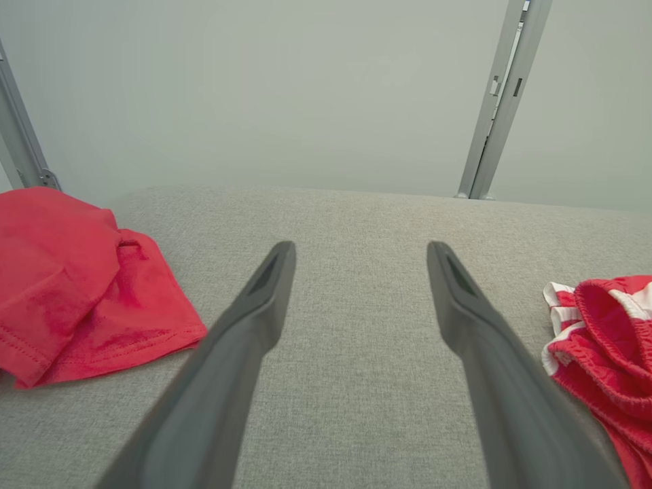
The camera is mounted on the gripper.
Estimate depth: pixel (113,43).
It's 63.3 centimeters away.
does pixel (452,398) exceed 30 centimeters in distance from the camera
No.
Quick one: depth of pixel (58,81)?
That's 67.9 centimeters.
Estimate how far from the lens pixel (267,86) is.
About 66.5 centimeters from the camera.
How far does the camera sit from pixel (303,456)?
19.3 centimeters from the camera.
how far away is pixel (303,456) from pixel (58,81)
It's about 85.9 centimeters.
Which of pixel (460,58) and pixel (206,214) is at the greater distance from the camera?
It's pixel (460,58).
Estimate how far pixel (267,86) lies from pixel (460,58) in the physical scene.
Somewhere around 38.5 centimeters.
